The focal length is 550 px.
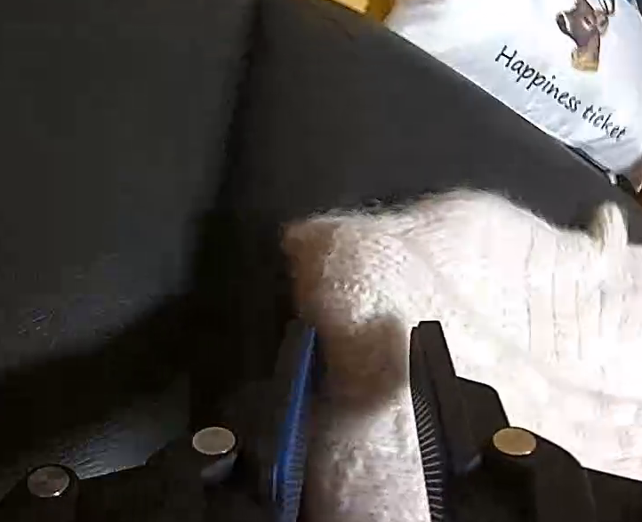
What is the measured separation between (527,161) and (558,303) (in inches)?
3.39

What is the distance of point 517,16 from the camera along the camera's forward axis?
0.56 m

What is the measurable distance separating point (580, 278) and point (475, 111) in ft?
0.31

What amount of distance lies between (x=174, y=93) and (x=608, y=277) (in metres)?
0.22

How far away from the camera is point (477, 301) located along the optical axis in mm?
185

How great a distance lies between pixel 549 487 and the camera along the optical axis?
0.07 metres

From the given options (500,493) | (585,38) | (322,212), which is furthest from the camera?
(585,38)

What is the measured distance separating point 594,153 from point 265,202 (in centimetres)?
70.4

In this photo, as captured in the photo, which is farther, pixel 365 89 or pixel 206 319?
pixel 365 89

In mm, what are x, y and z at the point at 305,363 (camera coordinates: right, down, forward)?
(-3, 20, 107)

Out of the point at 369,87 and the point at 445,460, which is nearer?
the point at 445,460

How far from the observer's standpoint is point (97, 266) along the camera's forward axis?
0.452 ft

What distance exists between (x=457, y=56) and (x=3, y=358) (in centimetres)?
55.6

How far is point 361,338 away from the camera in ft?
0.45

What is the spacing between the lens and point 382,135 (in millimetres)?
213

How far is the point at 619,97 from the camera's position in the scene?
66.5 centimetres

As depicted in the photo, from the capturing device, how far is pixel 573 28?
1.948 ft

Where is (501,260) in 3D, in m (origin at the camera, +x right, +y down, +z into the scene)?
(0.067, 0.001, 0.199)

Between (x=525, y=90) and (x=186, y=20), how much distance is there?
54.3cm

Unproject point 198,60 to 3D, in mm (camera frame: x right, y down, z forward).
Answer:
(-42, -67, 174)

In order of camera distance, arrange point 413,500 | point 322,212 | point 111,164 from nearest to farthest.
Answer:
point 413,500, point 111,164, point 322,212

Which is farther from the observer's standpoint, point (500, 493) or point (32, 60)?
point (32, 60)

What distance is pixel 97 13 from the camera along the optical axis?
154 mm
